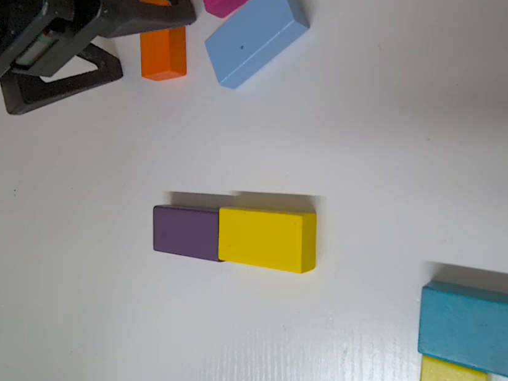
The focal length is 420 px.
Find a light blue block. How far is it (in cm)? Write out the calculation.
Pixel: (269, 23)
Edges: (235, 10), (274, 57)
Size in the image = √((274 − 235)² + (57 − 10)²) = 61 px
Physical size ≈ 3.3 cm
Depth = focal length × physical size ÷ size in the image = 420 × 3.3 ÷ 61 = 22.7 cm
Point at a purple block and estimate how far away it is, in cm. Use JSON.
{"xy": [183, 226], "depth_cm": 26.3}
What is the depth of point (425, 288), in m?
0.186
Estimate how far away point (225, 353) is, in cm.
26.4
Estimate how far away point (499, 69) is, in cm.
17.9
